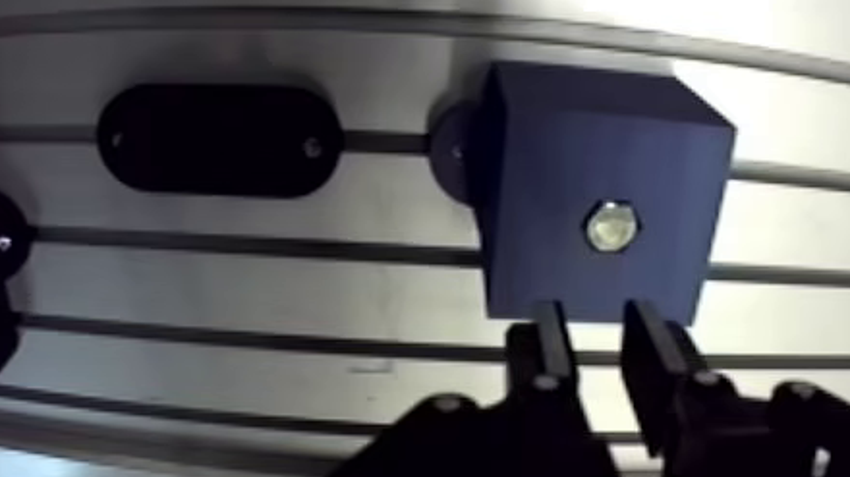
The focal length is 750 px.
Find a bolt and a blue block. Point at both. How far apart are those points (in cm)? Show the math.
Bolt: at (615, 221), depth ≈ 23.3 cm
Blue block: at (588, 136), depth ≈ 22.2 cm
Gap in the image plane ≈ 2.7 cm
Depth gap = 23.3 − 22.2 = 1.1 cm
Distance = √(gap in the image plane² + depth gap²) = √(2.7² + 1.1²) = 2.9 cm
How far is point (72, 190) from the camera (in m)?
0.298
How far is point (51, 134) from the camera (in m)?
0.291
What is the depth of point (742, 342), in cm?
34.3
